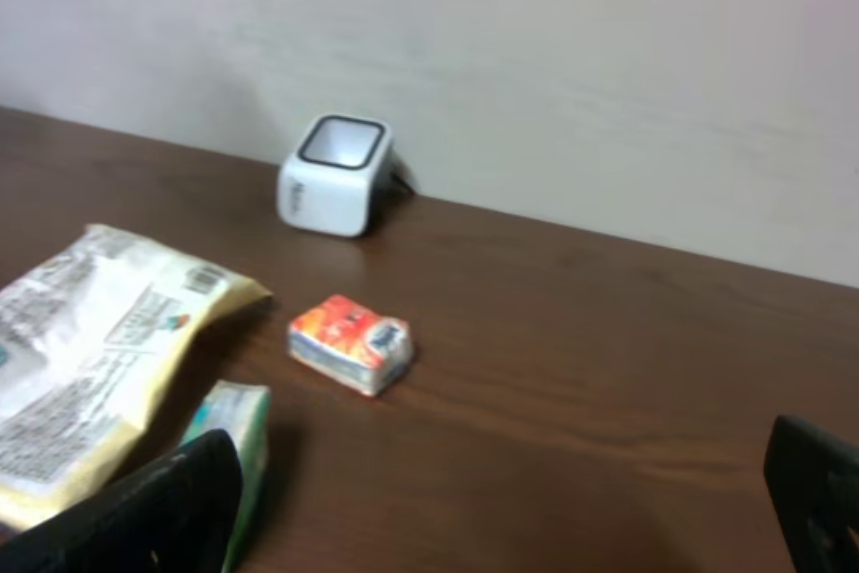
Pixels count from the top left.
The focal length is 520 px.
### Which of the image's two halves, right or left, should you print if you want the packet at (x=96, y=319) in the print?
Left.

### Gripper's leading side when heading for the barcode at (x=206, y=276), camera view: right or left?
Left.

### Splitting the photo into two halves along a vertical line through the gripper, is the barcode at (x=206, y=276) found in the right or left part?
Left.

